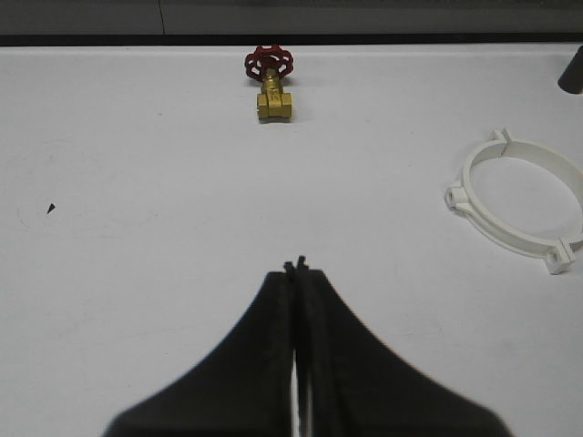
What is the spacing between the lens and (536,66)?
0.552m

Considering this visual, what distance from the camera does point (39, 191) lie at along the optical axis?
38.7 cm

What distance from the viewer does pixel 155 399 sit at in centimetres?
6.4

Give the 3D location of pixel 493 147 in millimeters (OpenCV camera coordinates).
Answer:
(196, -49, 439)

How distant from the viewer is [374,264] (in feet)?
1.202

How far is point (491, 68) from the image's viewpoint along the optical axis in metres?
0.542

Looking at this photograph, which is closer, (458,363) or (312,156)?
(458,363)

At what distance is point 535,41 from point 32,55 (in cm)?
61.1

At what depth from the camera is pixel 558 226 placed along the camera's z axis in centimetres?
40.4

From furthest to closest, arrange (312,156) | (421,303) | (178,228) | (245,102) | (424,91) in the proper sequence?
(424,91) > (245,102) > (312,156) > (178,228) > (421,303)

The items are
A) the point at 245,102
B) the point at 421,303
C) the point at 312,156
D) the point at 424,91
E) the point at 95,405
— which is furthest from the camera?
the point at 424,91

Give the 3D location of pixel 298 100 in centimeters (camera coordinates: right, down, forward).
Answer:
(0.7, -10.6, 48.3)

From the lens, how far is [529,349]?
33.2cm

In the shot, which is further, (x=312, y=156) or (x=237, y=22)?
(x=237, y=22)

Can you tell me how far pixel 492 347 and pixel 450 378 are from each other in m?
0.043

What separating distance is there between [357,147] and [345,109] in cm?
5.5

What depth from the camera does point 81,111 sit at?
1.476 feet

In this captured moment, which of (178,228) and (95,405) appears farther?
(178,228)

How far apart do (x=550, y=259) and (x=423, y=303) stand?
119mm

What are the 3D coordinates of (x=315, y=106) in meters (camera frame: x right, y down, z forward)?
(0.025, -0.099, 0.480)

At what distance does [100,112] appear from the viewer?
451 mm

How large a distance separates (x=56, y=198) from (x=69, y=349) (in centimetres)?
13.6

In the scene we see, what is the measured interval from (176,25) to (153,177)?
215mm
